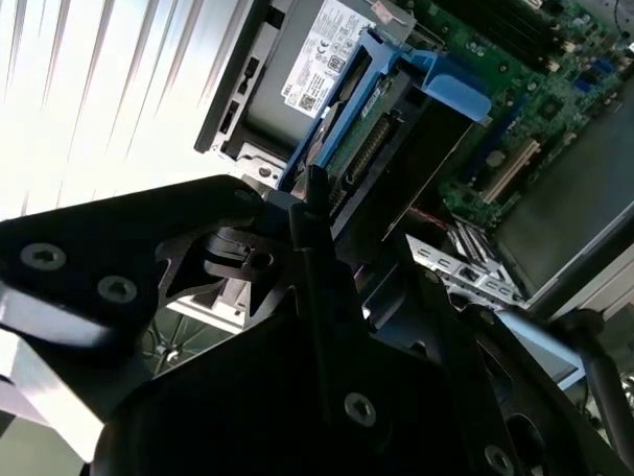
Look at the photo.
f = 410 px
Q: Along the viewing direction, how far away is the spot at pixel <64, 109>?
A: Around 470 millimeters
Q: Work out how far the spot at pixel <153, 25> is from the spot at pixel <125, 140>.
A: Around 136 millimeters
Q: whether the spot at pixel <327, 391> is farther from the viewer than the spot at pixel <465, 349>
Write 1 for yes and 0 for no.
A: 0
